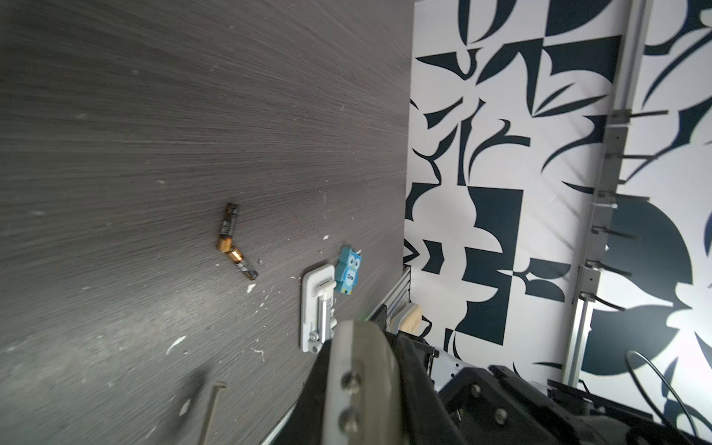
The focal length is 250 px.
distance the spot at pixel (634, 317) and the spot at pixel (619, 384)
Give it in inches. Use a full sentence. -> distance from the spot at pixel (634, 317) to the spot at pixel (619, 384) is roughly 6.7 in
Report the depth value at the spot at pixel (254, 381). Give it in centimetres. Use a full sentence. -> The distance between the lens and the spot at pixel (254, 381) is 29.0 cm.
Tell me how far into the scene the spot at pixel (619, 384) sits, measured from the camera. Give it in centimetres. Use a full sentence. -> The spot at pixel (619, 384) lies at roughly 60.3 cm from the camera.
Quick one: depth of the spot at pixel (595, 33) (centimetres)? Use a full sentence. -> The spot at pixel (595, 33) has a depth from the camera of 52.6 cm.
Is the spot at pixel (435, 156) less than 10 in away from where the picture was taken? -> No.
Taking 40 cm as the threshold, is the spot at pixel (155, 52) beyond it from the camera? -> No.
